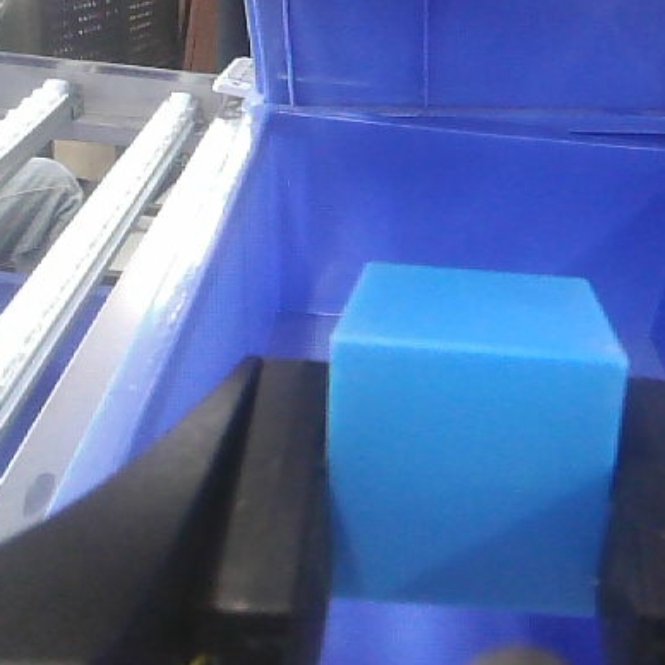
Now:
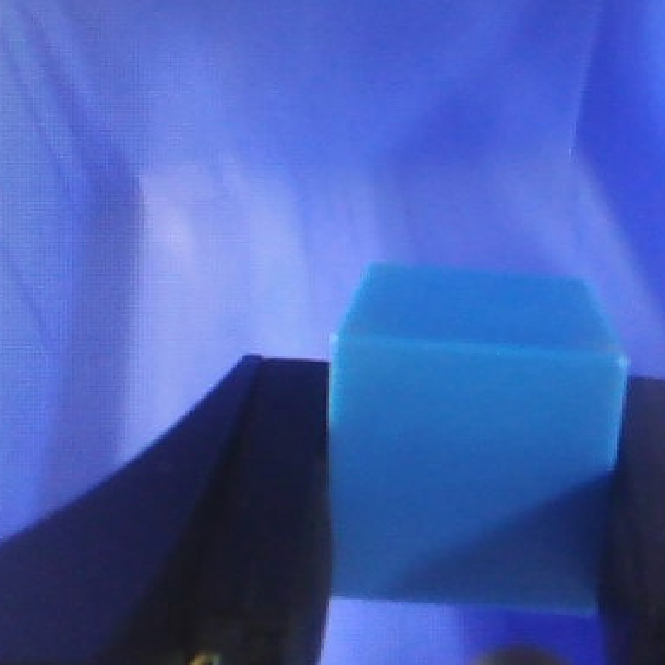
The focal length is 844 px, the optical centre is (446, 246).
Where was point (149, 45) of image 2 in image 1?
[356, 200]
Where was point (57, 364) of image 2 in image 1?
hidden
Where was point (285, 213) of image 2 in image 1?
hidden
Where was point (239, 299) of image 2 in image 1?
hidden
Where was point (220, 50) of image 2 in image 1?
[403, 212]
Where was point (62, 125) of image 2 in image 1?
[279, 247]
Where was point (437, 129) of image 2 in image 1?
hidden
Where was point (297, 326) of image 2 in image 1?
hidden
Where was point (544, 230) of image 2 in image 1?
hidden
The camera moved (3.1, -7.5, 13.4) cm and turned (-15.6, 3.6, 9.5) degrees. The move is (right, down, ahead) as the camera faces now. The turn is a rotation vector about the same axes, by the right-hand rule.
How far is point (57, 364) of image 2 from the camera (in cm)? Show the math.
In image 1: hidden, so can't triangulate
Depth ≈ 41.4 cm
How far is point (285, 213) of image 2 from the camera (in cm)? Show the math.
In image 1: hidden, so can't triangulate
Depth ≈ 49.9 cm
